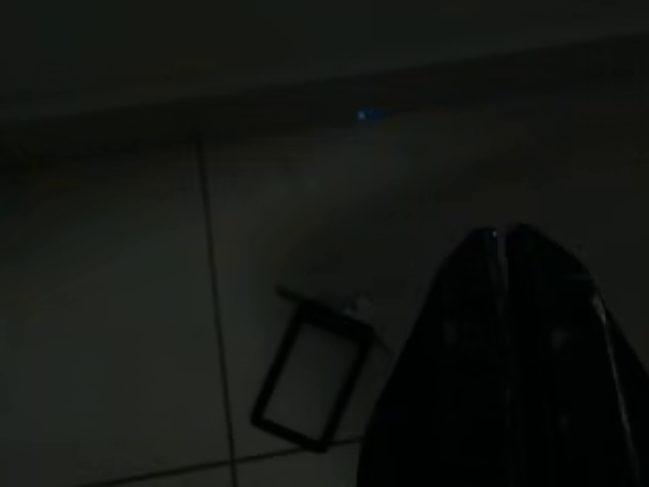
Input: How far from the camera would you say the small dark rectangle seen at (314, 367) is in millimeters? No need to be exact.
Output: 696 millimeters.
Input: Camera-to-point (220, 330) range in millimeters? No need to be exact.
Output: 708 millimeters.
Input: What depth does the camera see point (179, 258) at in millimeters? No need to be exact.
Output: 726 millimeters.
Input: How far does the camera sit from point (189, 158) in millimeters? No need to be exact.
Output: 748 millimeters.
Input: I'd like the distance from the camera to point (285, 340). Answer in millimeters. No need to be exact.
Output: 702 millimeters.
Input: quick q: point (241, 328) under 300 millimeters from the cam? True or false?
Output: False.
